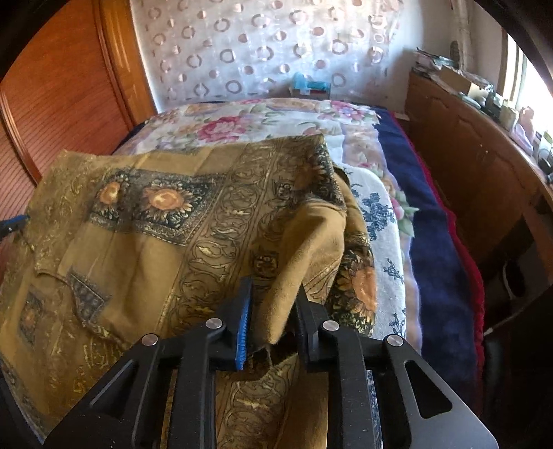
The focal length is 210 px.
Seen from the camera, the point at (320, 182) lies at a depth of 6.5 inches.
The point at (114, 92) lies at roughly 30.8 inches from the camera.
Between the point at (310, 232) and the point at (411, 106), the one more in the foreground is the point at (310, 232).
